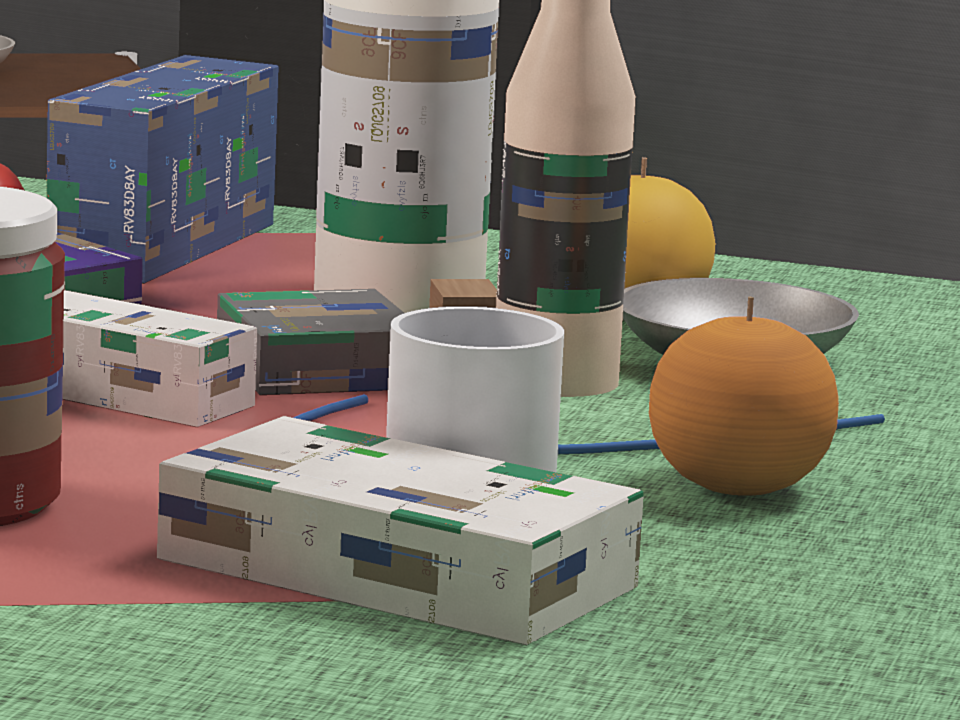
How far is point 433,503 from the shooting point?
132.8 cm

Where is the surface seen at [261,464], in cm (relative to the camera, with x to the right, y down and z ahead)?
(-8.5, 4.1, 136.8)

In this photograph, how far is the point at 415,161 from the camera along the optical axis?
5.743 feet

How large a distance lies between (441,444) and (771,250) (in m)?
2.937

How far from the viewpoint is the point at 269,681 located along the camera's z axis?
1.246 meters

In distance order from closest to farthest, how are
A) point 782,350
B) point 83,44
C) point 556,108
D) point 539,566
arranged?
point 539,566 → point 782,350 → point 556,108 → point 83,44

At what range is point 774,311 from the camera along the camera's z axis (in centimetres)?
176.2

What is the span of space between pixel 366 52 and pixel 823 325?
263 mm

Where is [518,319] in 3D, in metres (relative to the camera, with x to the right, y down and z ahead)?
(0.016, -0.017, 1.458)

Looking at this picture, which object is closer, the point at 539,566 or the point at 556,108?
the point at 539,566

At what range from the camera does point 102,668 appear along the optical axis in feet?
4.105

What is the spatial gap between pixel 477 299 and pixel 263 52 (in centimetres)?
196.8

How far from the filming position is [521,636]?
1.295 meters

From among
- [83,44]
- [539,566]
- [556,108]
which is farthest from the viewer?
[83,44]

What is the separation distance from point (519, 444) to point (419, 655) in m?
0.156

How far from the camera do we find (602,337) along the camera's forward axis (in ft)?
5.394

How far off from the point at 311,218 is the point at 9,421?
0.622 metres

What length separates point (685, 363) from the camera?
1474mm

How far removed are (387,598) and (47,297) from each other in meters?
0.193

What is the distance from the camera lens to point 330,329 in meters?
1.626

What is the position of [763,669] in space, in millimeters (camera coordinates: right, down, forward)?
(103, 113, 1283)

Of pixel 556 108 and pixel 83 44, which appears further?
pixel 83 44

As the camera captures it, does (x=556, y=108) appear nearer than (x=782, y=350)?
No
